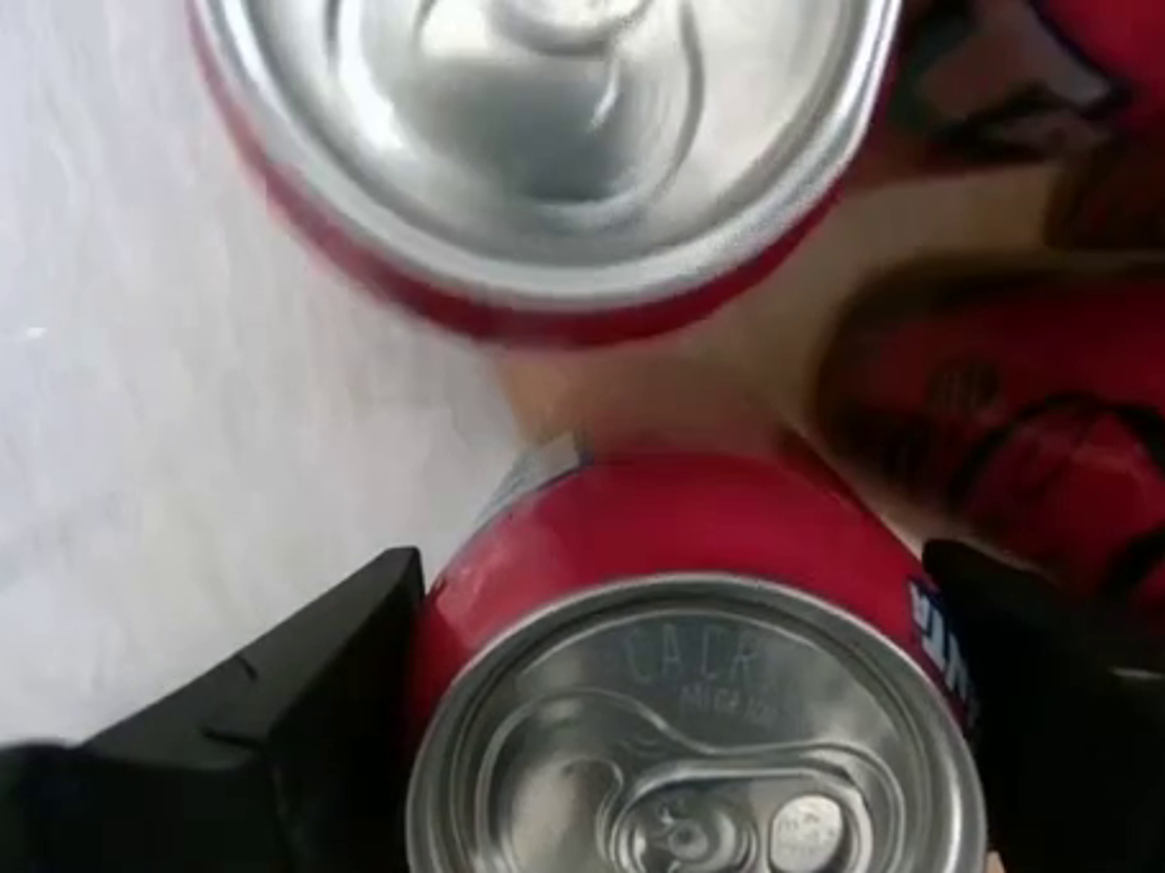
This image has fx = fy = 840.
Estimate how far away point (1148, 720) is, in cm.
6.7
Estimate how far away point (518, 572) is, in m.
0.081
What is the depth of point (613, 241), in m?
0.062
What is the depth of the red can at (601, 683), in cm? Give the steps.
Actual size ≈ 5.1 cm
Endpoints: (410, 683), (953, 683)
Apparent size = 953 - 410 = 543 px
Depth = focal length * actual size / apparent size = 840 * 5.1 / 543 = 7.9 cm
